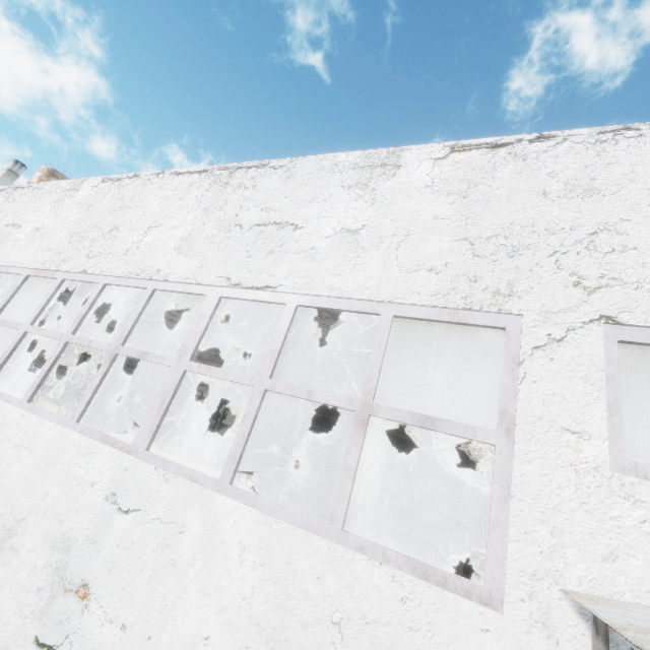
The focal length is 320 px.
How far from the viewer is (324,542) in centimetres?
290

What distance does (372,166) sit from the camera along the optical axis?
5.08 metres

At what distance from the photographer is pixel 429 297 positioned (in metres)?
3.71

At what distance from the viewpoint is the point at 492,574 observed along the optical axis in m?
2.49

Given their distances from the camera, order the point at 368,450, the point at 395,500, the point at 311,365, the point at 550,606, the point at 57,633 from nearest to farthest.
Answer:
1. the point at 550,606
2. the point at 57,633
3. the point at 395,500
4. the point at 311,365
5. the point at 368,450

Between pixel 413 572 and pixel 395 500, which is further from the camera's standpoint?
pixel 395 500

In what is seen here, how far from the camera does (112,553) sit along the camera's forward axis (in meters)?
3.46

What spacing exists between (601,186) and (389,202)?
2.41 metres

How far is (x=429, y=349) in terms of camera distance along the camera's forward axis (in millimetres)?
9180

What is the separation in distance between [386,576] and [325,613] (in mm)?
589

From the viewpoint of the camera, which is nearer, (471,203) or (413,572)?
(413,572)

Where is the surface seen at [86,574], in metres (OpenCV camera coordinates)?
(-2.52, 2.64, 3.44)

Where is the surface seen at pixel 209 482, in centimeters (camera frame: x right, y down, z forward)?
(-125, 172, 353)

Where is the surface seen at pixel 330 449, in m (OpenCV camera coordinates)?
(0.24, 5.37, 14.03)

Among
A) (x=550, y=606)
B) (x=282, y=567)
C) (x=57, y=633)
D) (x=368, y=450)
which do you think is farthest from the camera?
(x=368, y=450)

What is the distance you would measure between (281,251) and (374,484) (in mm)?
18463

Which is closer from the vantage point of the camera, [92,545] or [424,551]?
[92,545]

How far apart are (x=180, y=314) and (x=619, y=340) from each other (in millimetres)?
13367

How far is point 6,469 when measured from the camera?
449 centimetres

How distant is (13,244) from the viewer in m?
7.82

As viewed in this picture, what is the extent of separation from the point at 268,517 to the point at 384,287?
109 inches

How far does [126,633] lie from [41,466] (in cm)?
251

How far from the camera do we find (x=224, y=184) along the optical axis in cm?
615
